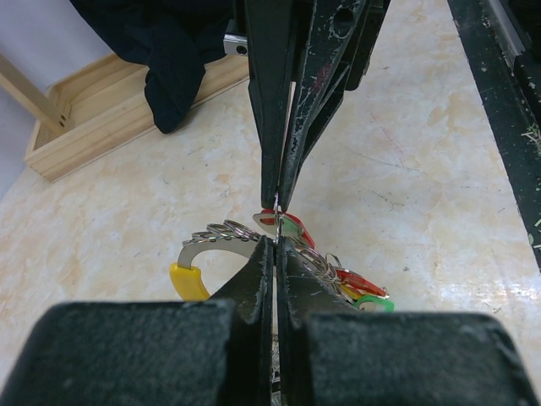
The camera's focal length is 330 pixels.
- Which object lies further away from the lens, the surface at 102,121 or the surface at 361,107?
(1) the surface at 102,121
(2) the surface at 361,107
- 1
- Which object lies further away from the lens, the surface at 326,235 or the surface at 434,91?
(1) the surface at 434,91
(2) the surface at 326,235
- 1
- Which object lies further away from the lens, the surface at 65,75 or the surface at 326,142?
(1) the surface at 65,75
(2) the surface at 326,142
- 1
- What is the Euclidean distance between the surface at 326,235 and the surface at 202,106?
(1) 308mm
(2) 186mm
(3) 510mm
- 1
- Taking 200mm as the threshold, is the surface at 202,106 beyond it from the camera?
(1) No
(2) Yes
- 2
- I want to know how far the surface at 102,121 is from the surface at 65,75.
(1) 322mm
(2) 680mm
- 1
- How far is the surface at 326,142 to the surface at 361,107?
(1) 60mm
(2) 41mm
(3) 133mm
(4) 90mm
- 1
